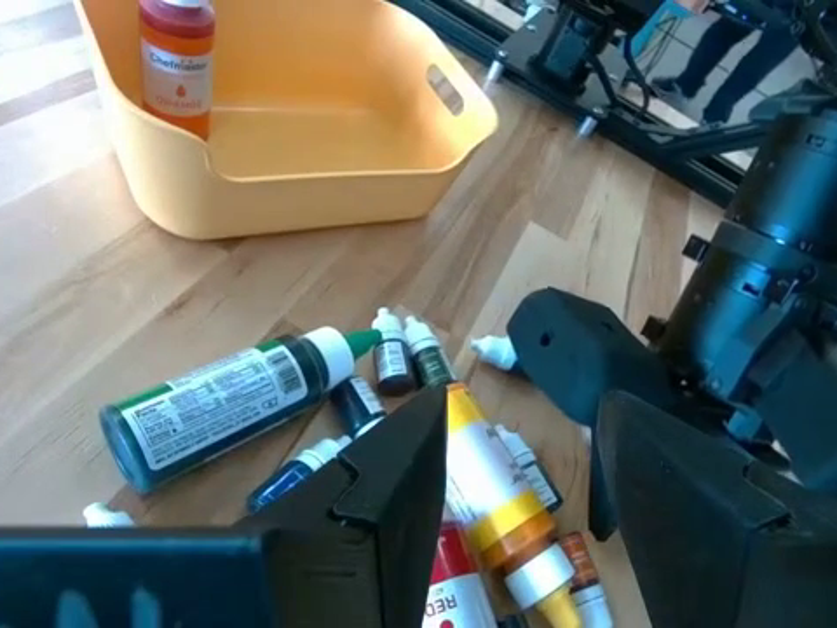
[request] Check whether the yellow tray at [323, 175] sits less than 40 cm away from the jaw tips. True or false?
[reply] True
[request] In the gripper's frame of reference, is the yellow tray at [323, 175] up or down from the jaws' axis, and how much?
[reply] Up 2.5 cm
